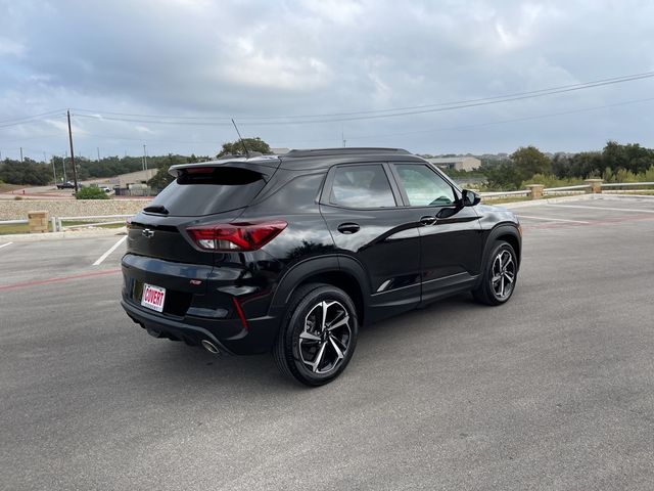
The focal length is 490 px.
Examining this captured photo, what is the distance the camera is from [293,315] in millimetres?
3475

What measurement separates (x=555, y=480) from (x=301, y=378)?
5.65 feet

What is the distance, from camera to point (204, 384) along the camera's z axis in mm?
3855

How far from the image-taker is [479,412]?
10.7 feet

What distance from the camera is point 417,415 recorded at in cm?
327

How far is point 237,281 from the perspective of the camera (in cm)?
327

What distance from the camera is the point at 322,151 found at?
4105mm

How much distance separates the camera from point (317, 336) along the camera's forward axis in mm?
3668

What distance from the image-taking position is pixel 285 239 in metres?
3.42

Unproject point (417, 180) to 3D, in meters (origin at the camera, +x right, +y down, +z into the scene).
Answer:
(0.85, -0.61, 4.62)

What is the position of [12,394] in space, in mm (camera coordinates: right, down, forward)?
(-2385, 1129, 3748)

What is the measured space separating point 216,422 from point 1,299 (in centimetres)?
523

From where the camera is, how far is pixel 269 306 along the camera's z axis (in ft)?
11.0

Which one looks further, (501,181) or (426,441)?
(501,181)

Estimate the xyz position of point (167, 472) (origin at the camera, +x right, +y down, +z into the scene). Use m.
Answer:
(-0.88, 1.25, 2.73)

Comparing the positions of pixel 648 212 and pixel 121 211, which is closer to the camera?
pixel 648 212

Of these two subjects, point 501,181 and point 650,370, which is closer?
point 650,370

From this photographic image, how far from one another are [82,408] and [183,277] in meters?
1.20

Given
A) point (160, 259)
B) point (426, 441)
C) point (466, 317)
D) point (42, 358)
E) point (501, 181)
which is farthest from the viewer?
point (501, 181)

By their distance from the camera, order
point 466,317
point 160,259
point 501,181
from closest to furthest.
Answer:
point 160,259 < point 466,317 < point 501,181

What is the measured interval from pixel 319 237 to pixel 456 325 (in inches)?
86.4

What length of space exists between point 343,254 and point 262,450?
4.93ft

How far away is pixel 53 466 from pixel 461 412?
249cm
